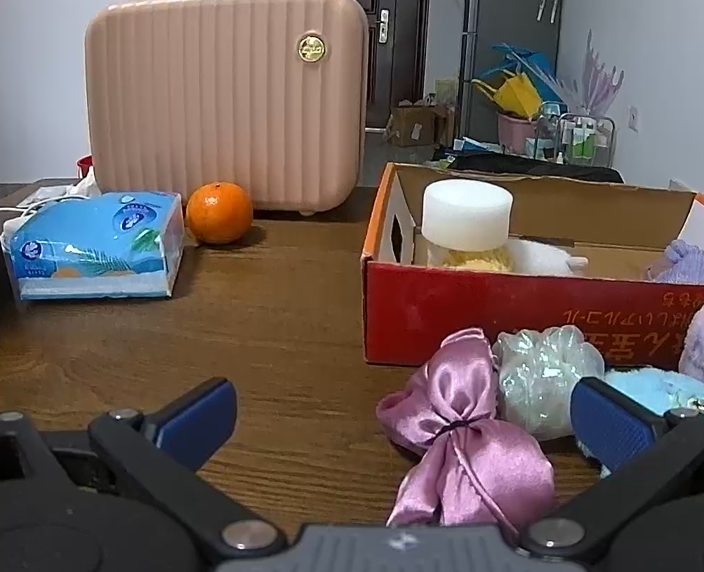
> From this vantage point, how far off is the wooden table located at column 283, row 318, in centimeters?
36.9
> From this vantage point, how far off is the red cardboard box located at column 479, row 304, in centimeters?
28.8
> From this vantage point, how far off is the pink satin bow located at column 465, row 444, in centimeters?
20.0
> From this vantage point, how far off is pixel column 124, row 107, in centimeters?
48.9
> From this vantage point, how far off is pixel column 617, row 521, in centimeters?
6.1
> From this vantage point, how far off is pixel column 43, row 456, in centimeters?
7.8
